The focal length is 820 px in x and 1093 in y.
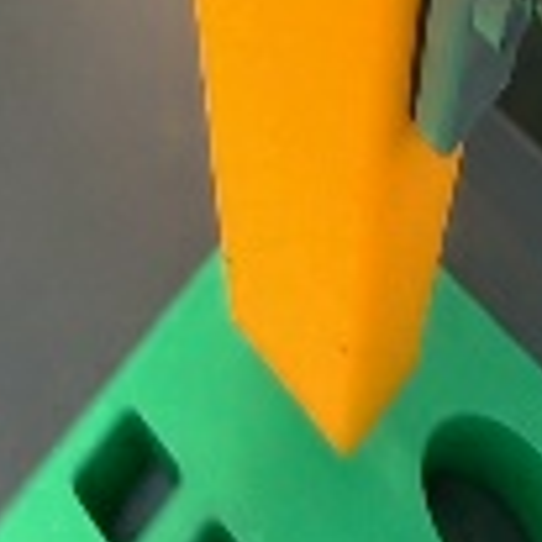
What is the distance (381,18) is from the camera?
0.12 meters

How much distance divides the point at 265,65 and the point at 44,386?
8.25 inches

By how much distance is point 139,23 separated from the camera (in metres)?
0.39

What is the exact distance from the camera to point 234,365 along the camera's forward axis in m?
0.28

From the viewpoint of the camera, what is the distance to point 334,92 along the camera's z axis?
5.51 inches

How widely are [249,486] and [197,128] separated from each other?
0.476 ft

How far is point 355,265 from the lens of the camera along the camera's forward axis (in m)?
0.17

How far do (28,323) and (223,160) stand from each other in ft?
0.59

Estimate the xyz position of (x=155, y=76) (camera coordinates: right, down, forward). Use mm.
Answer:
(-54, -68, 378)

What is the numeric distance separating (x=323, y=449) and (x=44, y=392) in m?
0.12

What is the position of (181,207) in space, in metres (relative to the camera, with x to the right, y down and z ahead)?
(-0.038, -0.021, 0.355)

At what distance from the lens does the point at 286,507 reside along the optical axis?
0.26 meters

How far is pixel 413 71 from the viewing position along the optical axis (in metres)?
0.13

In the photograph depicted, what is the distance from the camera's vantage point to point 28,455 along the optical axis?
12.71 inches

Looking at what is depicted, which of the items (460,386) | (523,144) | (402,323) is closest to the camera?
(402,323)

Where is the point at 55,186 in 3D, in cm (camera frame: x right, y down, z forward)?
(-9.4, -2.8, 36.1)

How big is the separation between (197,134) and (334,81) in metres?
0.23

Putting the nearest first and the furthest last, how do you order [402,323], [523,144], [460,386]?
[402,323], [460,386], [523,144]

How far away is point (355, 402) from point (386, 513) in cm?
5.9

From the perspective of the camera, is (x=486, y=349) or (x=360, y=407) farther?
(x=486, y=349)

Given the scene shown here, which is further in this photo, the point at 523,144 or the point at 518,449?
the point at 523,144

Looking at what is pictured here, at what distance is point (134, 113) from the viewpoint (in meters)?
0.37
